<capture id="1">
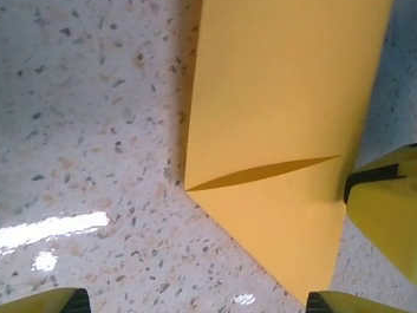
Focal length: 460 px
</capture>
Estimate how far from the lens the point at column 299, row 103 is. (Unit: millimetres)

170 mm.

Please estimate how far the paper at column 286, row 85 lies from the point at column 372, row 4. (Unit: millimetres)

52 mm.

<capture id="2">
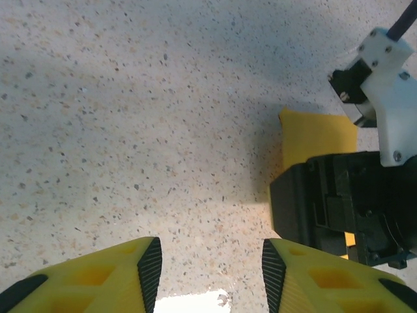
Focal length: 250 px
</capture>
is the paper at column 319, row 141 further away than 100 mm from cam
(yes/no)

Yes.

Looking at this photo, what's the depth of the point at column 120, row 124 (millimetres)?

179 mm.

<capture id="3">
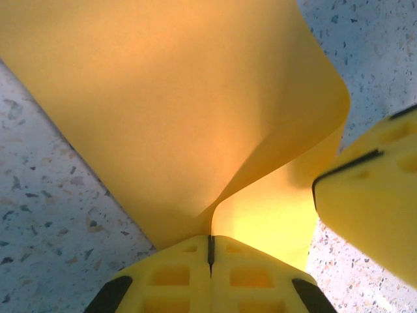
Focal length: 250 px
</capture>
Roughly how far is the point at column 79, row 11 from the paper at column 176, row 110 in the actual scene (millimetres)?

38 mm.

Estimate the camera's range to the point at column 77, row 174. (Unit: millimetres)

74 mm.

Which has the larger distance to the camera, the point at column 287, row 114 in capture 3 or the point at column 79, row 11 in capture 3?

The point at column 287, row 114 in capture 3.

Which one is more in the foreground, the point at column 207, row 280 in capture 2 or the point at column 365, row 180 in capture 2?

The point at column 365, row 180 in capture 2.

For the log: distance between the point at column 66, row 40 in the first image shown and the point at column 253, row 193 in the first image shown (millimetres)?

88 mm.

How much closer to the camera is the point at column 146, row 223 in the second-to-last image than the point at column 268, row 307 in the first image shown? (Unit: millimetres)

31 mm.

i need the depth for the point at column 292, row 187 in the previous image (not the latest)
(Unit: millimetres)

168 mm.

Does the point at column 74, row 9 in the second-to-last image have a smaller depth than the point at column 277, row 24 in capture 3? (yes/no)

No.

